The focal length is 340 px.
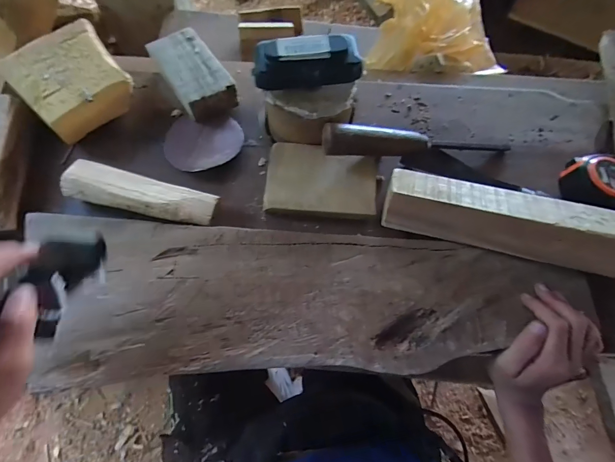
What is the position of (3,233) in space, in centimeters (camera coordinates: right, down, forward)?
(-31.2, 0.2, 35.0)

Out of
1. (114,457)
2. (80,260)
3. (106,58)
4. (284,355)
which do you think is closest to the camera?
(80,260)

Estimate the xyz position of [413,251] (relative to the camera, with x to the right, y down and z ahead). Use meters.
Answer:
(0.108, 0.021, 0.348)

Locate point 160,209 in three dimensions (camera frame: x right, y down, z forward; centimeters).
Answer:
(-15.1, -2.2, 35.0)

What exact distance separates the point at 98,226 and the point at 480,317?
1.268 feet

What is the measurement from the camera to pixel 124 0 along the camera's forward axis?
0.591 m

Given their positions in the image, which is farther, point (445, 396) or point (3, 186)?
point (445, 396)

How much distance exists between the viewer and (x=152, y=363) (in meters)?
0.301

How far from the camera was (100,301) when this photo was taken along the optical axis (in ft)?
1.040

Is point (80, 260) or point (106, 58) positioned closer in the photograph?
point (80, 260)

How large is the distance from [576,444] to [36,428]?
1.532m

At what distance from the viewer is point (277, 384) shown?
82.8 centimetres

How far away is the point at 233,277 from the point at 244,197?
0.333 ft

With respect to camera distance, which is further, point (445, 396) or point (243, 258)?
point (445, 396)

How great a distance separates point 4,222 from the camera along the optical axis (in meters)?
0.350

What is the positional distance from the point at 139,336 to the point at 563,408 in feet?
3.944

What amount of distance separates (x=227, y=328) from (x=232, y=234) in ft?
0.302

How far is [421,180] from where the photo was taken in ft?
1.155

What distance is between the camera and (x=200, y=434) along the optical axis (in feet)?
1.455

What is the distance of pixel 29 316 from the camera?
0.758 ft

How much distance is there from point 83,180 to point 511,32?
5.881ft

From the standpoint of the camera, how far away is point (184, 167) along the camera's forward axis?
1.296ft

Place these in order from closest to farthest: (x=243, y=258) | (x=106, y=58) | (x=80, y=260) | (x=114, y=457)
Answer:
(x=80, y=260) → (x=243, y=258) → (x=106, y=58) → (x=114, y=457)
